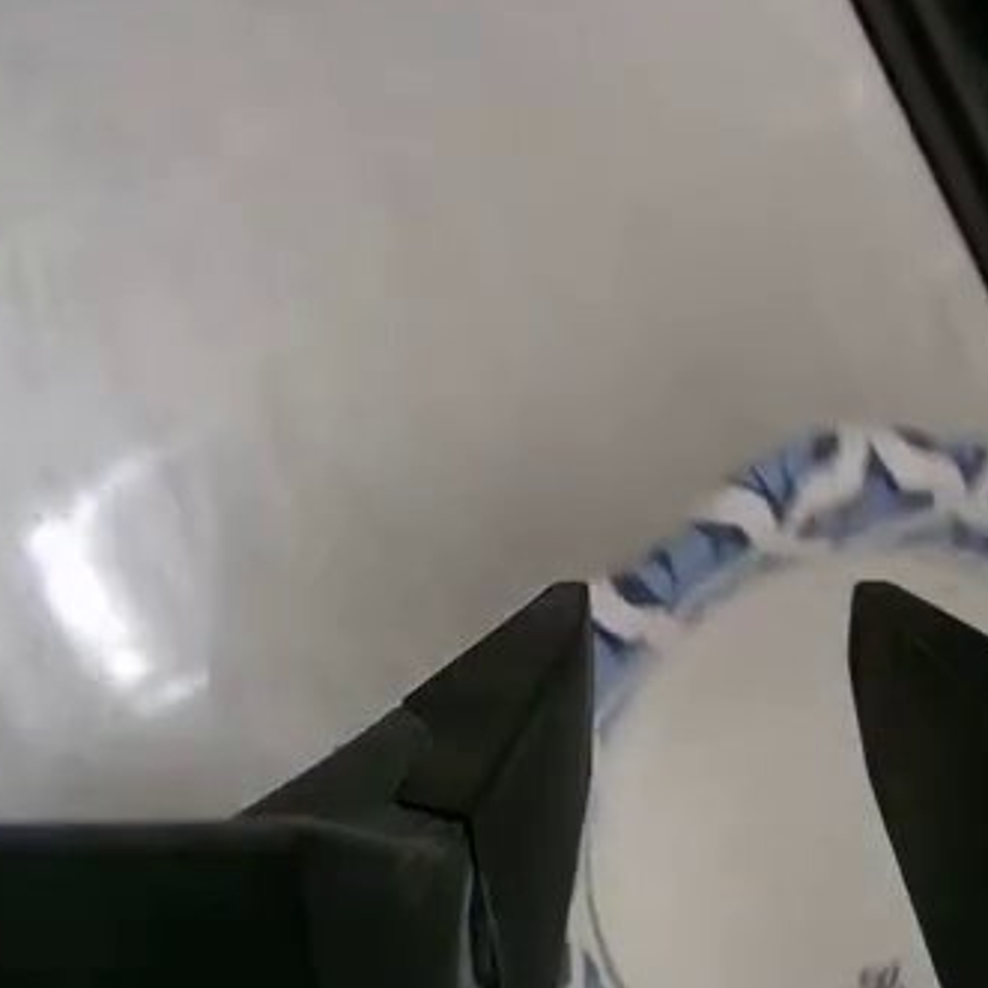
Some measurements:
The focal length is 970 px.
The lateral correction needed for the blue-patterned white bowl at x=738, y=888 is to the right.
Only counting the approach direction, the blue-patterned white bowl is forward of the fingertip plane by 7.2 cm.
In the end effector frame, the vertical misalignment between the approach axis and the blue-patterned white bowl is 10.6 cm down.
